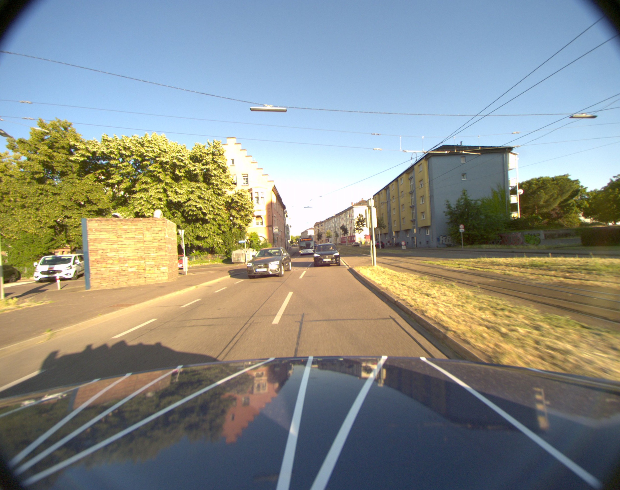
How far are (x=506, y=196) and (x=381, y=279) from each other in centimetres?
4011

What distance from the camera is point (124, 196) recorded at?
84.6ft

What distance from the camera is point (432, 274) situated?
992 centimetres

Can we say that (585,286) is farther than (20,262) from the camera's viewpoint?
No

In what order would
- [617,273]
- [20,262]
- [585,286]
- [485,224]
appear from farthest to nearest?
[485,224]
[20,262]
[617,273]
[585,286]

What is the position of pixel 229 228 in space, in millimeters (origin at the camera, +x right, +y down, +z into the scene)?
(-11729, -2699, 31391)

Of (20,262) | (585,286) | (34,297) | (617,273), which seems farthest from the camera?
(20,262)

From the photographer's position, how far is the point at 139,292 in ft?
31.1

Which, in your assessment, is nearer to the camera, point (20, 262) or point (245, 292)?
point (245, 292)

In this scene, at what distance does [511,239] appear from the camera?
2910 centimetres

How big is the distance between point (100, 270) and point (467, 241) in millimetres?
39247

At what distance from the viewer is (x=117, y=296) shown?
28.6 ft

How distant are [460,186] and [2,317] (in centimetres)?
4542

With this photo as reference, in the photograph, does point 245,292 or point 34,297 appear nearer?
point 245,292

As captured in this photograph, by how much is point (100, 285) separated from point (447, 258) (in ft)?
73.5

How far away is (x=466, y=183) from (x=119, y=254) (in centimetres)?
4381

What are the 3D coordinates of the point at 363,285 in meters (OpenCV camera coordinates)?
(2.03, 1.44, 8.36)

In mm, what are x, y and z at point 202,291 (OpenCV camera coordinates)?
(-4536, 1826, 9089)

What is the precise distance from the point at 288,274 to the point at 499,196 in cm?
4005

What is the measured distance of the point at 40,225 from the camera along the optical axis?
19.6 m

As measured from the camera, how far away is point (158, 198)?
74.0ft

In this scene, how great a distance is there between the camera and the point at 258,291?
8.28 metres

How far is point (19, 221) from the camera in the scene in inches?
759
